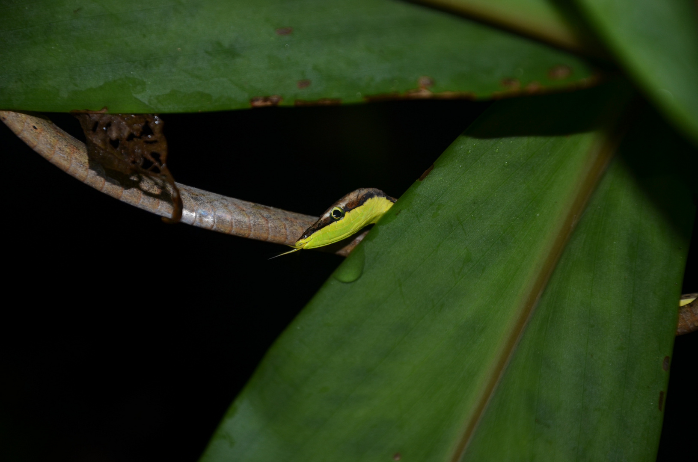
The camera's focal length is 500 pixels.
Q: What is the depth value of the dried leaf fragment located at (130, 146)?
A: 3.6 inches
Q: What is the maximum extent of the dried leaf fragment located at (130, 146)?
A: 1.0 inches
